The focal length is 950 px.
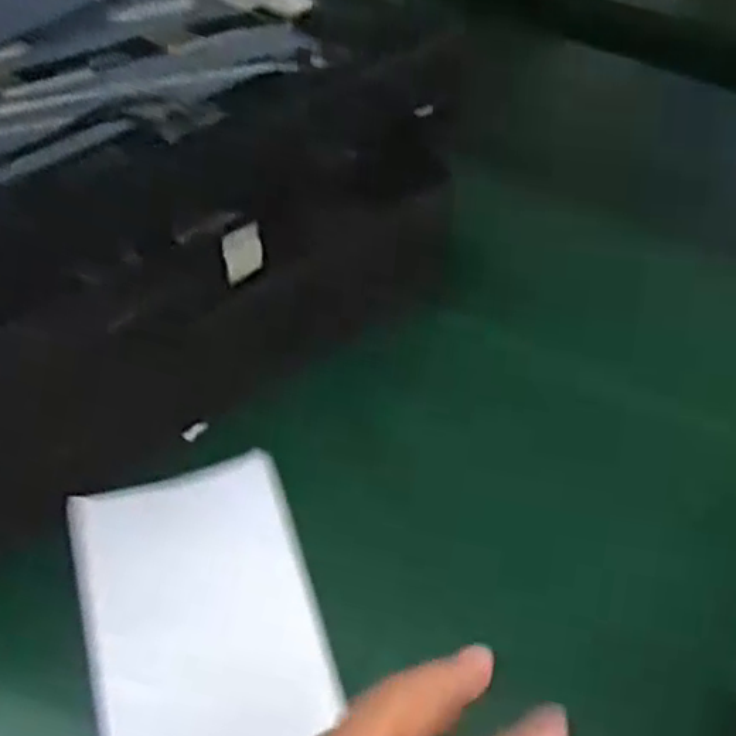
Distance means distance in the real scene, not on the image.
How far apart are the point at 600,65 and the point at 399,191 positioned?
0.24m

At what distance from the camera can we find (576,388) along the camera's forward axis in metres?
0.40

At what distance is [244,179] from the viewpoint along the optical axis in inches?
12.65

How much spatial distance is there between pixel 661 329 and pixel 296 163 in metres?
0.20

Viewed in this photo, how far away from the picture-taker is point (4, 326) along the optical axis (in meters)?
0.27

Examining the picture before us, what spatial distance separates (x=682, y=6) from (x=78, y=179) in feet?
3.70

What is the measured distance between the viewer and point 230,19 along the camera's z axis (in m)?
0.35

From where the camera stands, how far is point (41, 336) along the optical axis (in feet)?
0.94

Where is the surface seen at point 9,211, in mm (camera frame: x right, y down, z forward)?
(-96, -41, 261)

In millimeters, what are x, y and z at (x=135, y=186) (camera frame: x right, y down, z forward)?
(-70, -53, 293)

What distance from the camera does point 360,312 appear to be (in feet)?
1.18

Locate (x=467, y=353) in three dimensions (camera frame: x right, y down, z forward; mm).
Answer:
(41, -5, 392)

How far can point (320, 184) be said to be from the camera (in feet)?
1.11

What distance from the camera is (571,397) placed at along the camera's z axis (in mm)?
395

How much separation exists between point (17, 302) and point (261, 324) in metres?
0.09

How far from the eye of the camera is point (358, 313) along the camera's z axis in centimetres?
36.1

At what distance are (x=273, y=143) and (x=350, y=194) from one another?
3.6 cm
